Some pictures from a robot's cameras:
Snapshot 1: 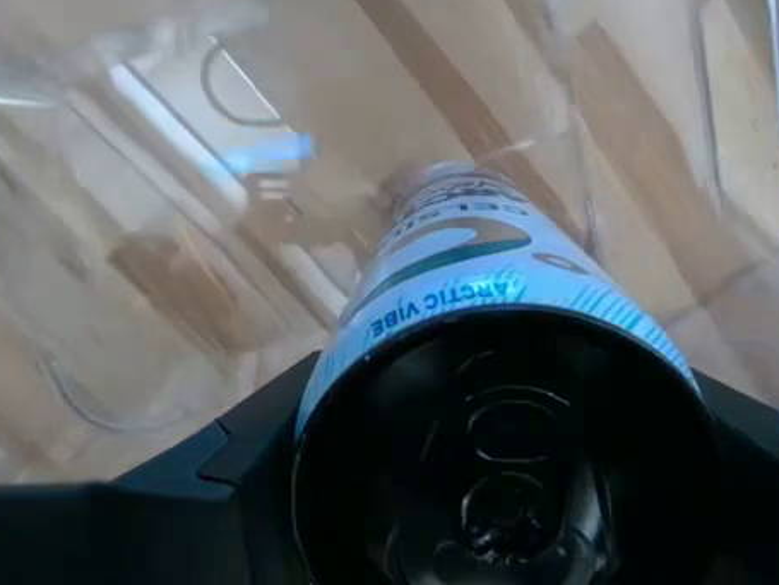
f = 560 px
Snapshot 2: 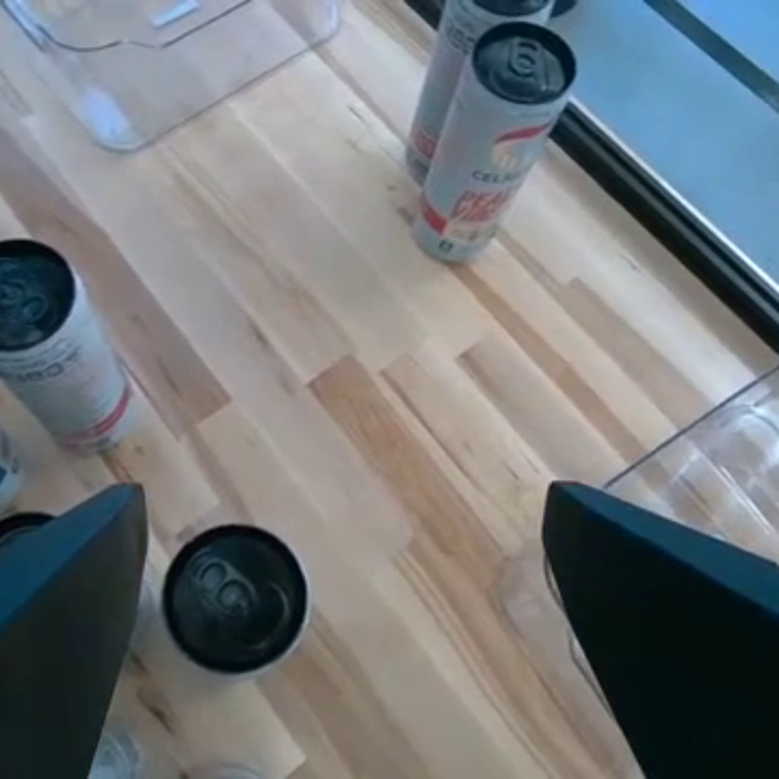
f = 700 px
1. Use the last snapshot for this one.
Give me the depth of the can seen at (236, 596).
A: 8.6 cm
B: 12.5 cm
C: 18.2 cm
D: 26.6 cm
D
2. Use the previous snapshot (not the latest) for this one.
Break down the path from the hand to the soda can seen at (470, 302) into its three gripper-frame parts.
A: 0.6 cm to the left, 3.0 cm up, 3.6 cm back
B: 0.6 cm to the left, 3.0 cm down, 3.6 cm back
A
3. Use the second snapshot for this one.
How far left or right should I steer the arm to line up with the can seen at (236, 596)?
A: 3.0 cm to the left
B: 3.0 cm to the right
A
